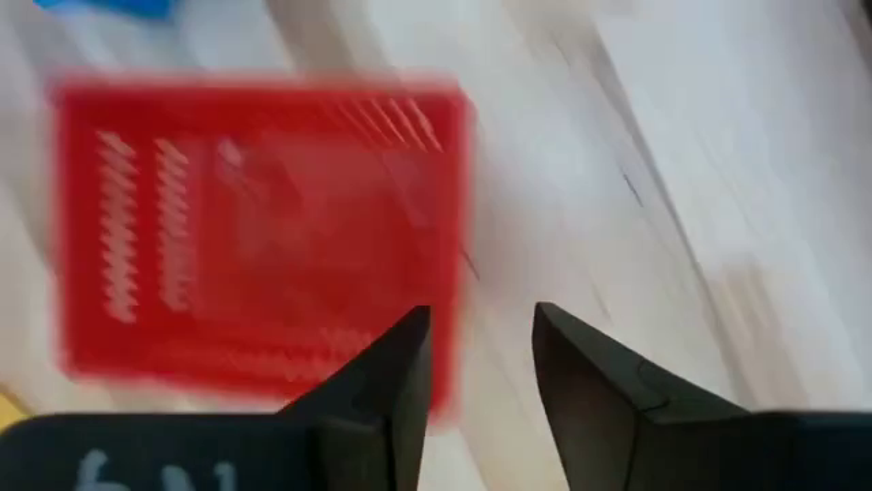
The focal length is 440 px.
The lateral move that lines the hand up with the red basket at pixel (262,225) is 9.5cm left.
The fingertips would draw level with the red basket at pixel (262,225) after a forward move of 10.8cm.
